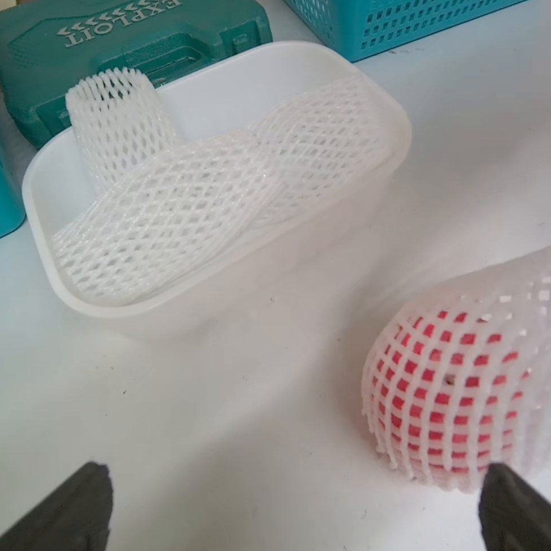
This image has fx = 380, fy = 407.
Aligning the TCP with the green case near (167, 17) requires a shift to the left.
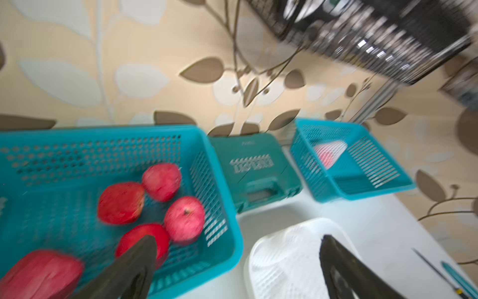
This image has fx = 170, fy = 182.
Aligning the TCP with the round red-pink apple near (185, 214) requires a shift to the left.
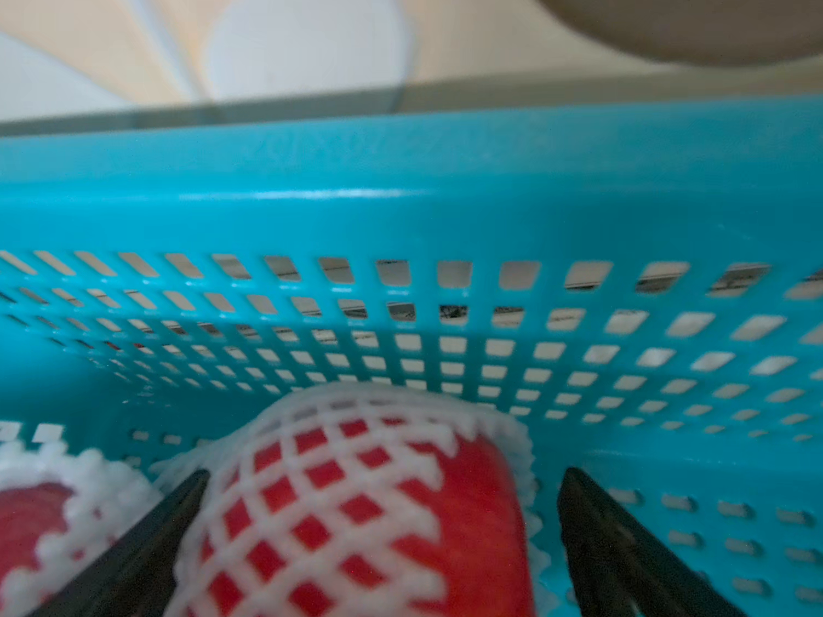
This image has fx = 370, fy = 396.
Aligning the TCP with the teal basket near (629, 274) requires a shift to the right.
